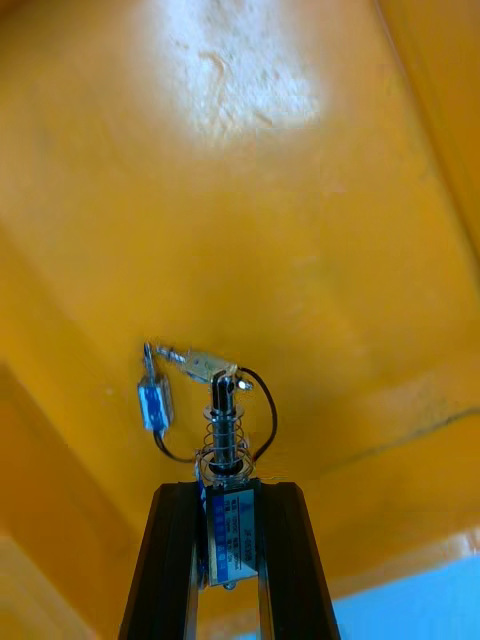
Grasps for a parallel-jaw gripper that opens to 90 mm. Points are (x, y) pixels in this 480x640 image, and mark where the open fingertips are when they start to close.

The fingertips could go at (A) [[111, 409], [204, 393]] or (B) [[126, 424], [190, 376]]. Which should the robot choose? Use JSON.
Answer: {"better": "A", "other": "slips"}

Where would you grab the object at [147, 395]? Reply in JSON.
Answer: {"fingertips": [[125, 401], [187, 394]]}

